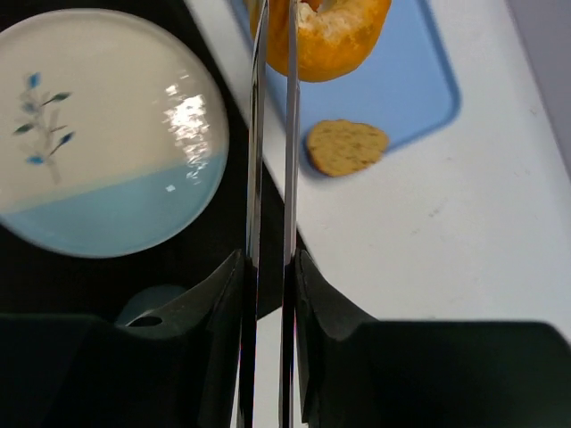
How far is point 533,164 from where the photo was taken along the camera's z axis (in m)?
0.472

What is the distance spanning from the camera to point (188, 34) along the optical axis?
32.4 cm

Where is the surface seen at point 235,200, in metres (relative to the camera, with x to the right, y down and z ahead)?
(-0.048, -0.018, 0.334)

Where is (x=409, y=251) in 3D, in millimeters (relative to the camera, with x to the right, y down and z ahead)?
(145, 38, 411)

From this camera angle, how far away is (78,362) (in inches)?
1.36

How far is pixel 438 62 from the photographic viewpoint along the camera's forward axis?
1.383 feet

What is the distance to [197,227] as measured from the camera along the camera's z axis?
1.064 feet

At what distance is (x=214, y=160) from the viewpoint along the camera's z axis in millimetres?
324

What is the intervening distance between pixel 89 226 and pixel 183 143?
0.355 feet

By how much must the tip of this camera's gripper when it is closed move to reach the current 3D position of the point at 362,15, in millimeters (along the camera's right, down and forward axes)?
(60, -158, 91)

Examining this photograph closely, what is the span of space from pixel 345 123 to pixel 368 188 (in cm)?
7.8

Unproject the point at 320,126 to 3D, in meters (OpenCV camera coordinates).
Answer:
(0.036, -0.095, 0.356)

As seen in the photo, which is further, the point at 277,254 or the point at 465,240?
the point at 465,240

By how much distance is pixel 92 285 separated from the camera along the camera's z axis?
0.302 m

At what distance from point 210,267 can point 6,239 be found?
0.549 feet

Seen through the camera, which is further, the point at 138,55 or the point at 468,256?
the point at 468,256

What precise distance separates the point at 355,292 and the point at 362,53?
0.245 meters

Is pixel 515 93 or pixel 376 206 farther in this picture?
pixel 515 93

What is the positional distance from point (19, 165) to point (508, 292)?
1.848 ft

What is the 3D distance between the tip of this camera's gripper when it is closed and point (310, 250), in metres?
0.227

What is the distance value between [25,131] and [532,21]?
1.920ft

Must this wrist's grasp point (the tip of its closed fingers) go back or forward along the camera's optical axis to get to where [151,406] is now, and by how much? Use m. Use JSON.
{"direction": "back", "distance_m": 0.096}

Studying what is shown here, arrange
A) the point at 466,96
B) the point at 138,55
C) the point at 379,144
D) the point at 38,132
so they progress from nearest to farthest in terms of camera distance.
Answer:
the point at 38,132
the point at 138,55
the point at 379,144
the point at 466,96

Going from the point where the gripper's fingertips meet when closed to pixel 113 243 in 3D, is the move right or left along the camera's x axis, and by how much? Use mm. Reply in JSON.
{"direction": "left", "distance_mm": 143}

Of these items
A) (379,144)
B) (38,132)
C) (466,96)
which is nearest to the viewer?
(38,132)

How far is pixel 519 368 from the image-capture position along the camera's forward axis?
3.2 cm

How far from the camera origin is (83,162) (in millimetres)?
297
